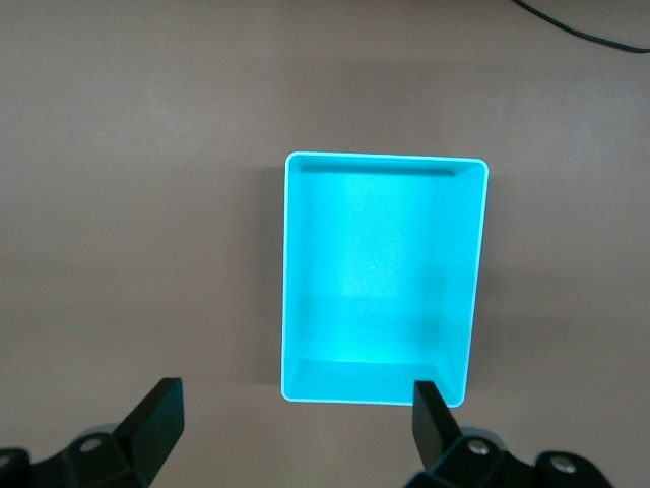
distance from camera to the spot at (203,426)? That's 0.627 m.
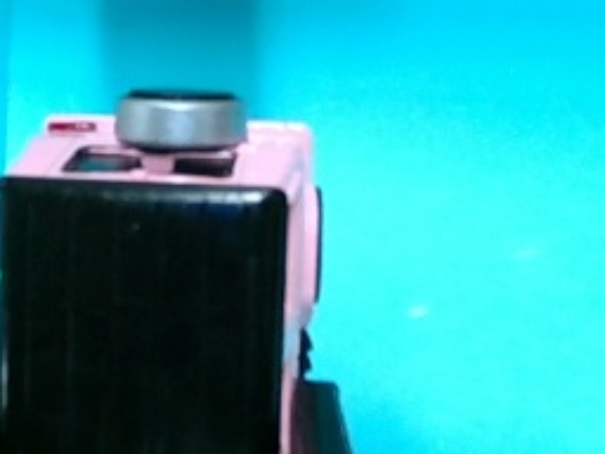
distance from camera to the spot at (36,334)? That's 0.127 m.
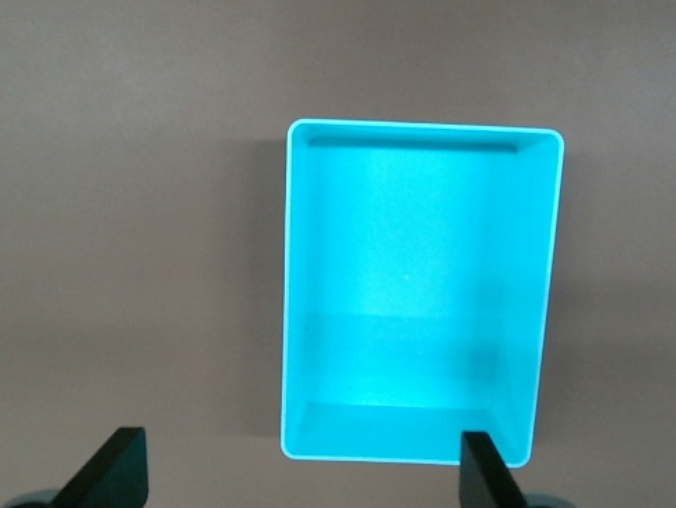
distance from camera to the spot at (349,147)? That's 0.554 m.
